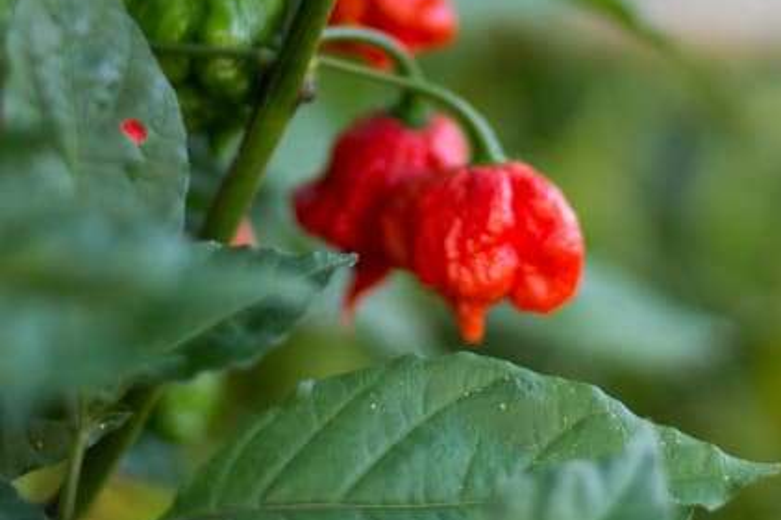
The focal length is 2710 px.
### depth of the spot at pixel (171,28)
Answer in a sentence.
It's roughly 600 mm from the lens.

### depth of the large green leaf at (415,459)
Answer in a sentence.
It's roughly 517 mm from the lens.

### depth of the unripe green pepper at (211,23)
Answer in a sentence.
It's roughly 587 mm from the lens.

### depth of the spot at pixel (10,154)
Answer in a sentence.
It's roughly 446 mm from the lens.

### depth of the pepper stem at (437,99)
Answer in a sentence.
It's roughly 599 mm from the lens.

### depth of the spot at pixel (37,309)
Answer in a sentence.
It's roughly 400 mm from the lens.

### I'd like to know the distance between the unripe green pepper at (211,23) and the pepper stem at (437,99). Tell me briefly.
About 53 mm.

### Could you estimate how far the spot at pixel (278,443) is from the camera? Tell me briefly.
527 mm, roughly.

